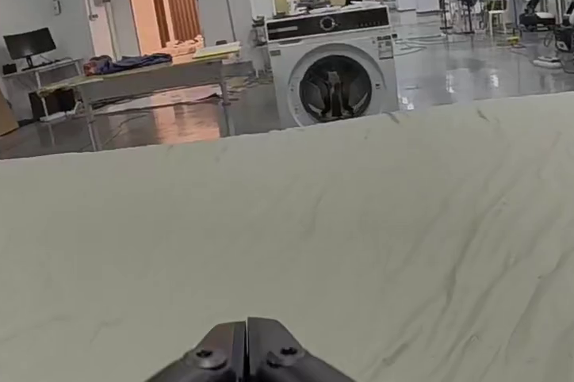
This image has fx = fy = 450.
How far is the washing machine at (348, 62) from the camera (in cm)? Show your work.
Actual span ≈ 58.2 cm
Edge pixels: (272, 73), (393, 56)
Span in the image = sqrt((393 - 272)^2 + (73 - 56)^2) = 122 px
Depth = focal length * actual span / span in the image = 450 * 58.2 / 122 = 214.7 cm
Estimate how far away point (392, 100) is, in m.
2.096
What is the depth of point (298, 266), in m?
0.539
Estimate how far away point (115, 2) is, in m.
7.095
